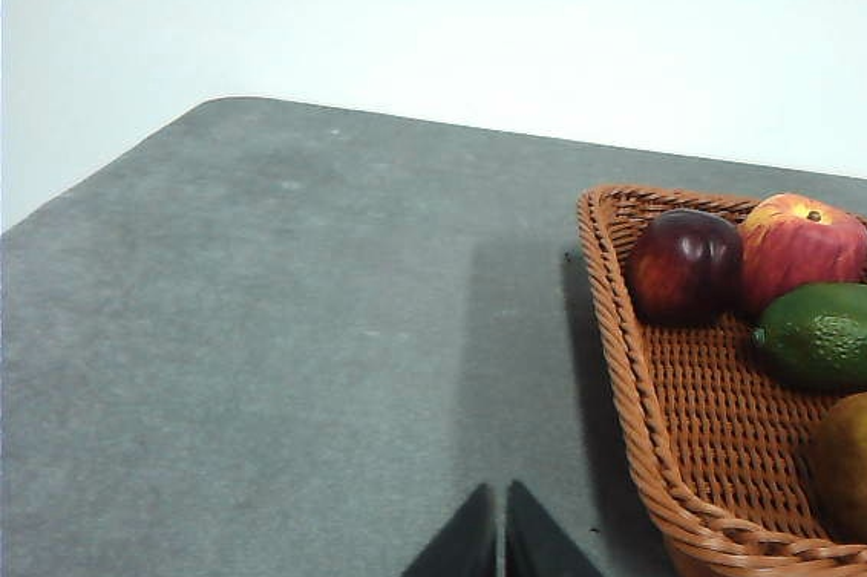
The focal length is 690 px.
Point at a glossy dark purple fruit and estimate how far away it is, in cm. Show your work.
Location: (685, 267)
Endpoints: (683, 210), (683, 325)
Apparent size = 325 - 210 = 115 px
True size ≈ 6.3 cm
Distance = focal length * true size / apparent size = 690 * 6.3 / 115 = 37.8 cm
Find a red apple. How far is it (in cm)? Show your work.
Location: (803, 247)
Endpoints: (741, 262), (861, 223)
Apparent size = sqrt((861 - 741)^2 + (262 - 223)^2) = 126 px
True size ≈ 6.6 cm
Distance = focal length * true size / apparent size = 690 * 6.6 / 126 = 36.1 cm
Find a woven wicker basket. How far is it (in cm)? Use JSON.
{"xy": [720, 473], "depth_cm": 29.7}
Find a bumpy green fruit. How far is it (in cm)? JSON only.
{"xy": [840, 335], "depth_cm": 33.0}
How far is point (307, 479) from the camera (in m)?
0.276
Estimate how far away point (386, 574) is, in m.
0.243
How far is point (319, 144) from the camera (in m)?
0.609
